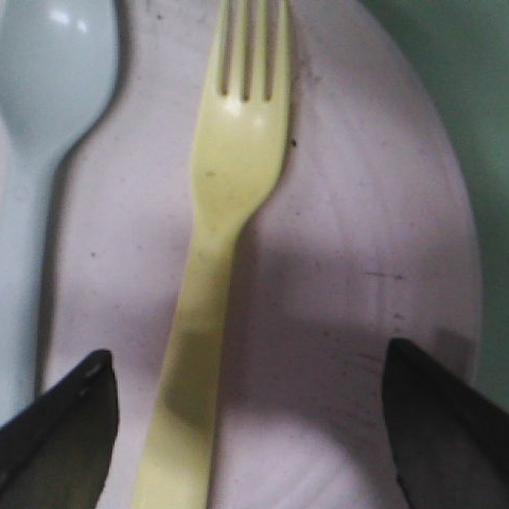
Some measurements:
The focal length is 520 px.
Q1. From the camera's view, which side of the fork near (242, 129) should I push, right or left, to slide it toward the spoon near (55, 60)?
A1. right

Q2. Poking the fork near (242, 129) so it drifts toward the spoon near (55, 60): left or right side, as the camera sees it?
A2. right

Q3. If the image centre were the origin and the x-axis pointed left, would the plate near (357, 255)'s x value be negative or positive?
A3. negative

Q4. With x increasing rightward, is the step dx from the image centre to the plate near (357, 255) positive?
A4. yes

